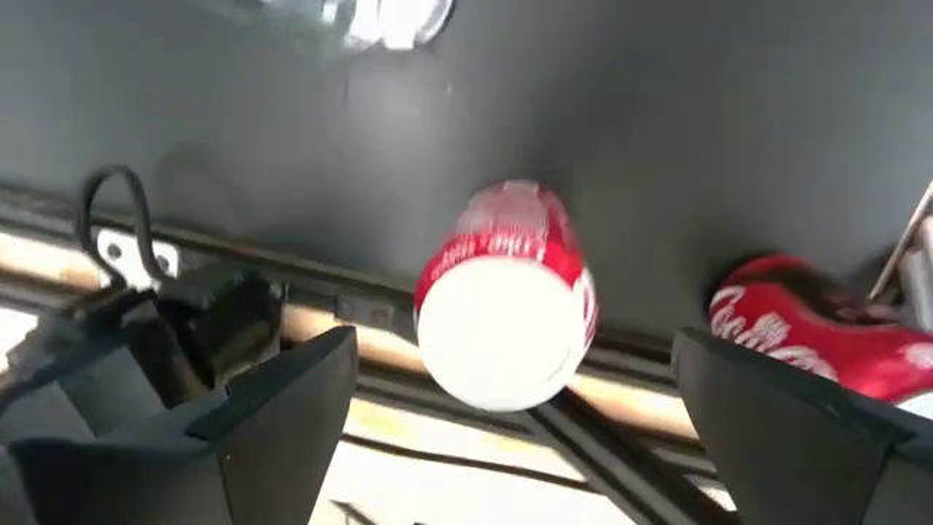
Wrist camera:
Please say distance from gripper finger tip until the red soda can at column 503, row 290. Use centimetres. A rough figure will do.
The fingertips are 4 cm from the red soda can at column 503, row 290.
